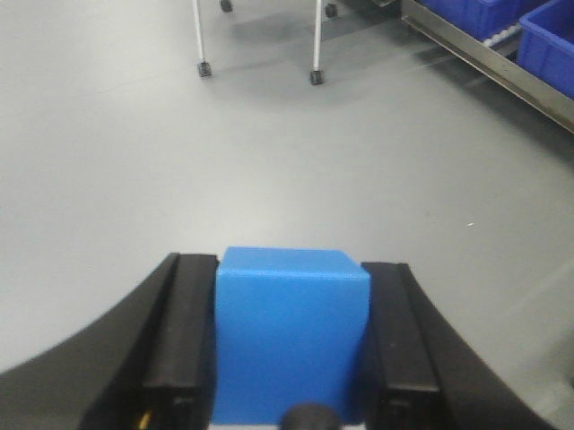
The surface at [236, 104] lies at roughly 1.26 metres from the camera.
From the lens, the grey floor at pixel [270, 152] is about 1.22 metres away.
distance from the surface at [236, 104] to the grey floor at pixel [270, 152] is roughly 0.18 metres
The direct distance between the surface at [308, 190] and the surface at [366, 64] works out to 0.67 metres.
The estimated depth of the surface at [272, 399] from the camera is 0.10 metres.
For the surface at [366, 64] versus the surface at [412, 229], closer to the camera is the surface at [412, 229].
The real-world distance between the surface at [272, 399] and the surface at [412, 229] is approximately 1.20 metres.
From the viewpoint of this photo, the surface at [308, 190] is 1.28 metres away.
